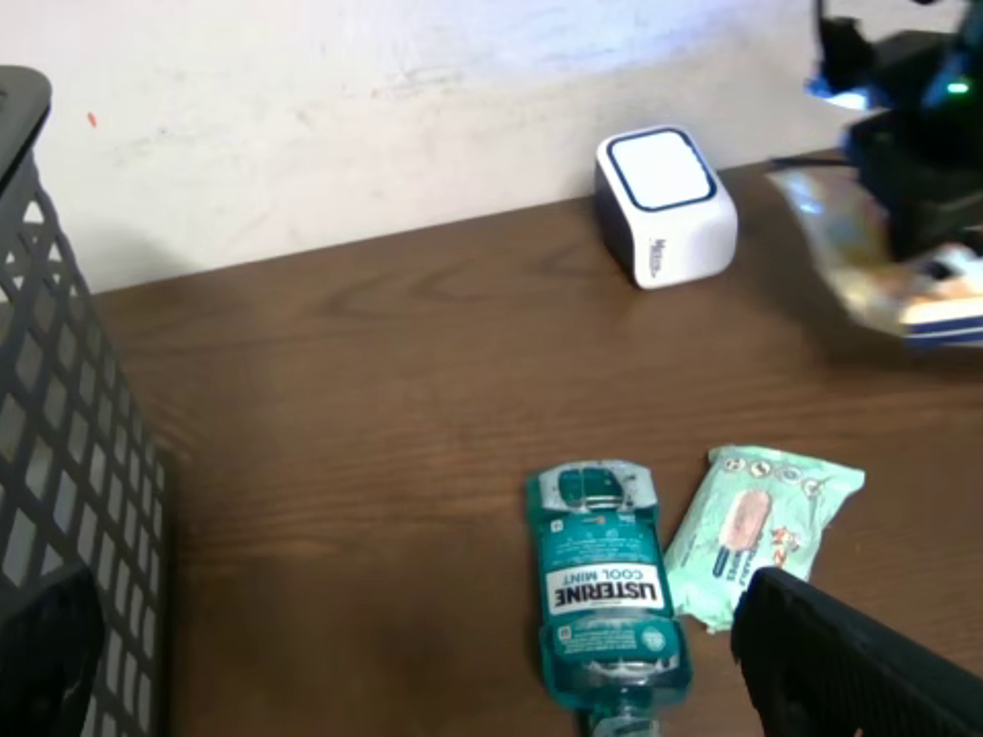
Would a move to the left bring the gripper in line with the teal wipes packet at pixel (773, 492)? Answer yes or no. no
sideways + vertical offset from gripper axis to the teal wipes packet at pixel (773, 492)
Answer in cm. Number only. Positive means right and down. (20.3, 15.4)
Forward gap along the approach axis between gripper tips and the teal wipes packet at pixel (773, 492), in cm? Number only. 23.4
